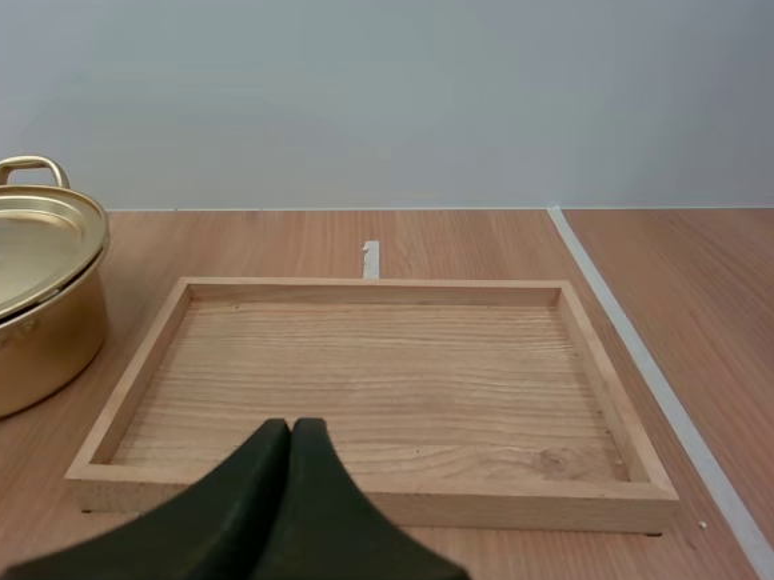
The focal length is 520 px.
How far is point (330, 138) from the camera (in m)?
0.439
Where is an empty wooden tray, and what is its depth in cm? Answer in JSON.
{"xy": [375, 375], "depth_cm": 29.3}
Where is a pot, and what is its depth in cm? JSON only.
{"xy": [3, 311], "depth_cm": 24.2}
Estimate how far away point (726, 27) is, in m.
0.369
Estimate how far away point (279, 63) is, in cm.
40.2
